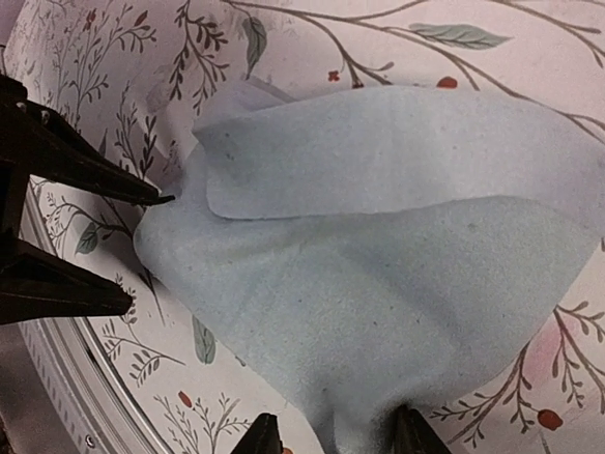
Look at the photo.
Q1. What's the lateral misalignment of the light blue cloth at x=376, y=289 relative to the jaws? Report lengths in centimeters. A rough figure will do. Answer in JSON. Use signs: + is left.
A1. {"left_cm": -1}

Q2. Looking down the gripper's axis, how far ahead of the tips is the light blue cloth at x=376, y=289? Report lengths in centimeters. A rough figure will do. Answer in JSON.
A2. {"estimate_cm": 2}

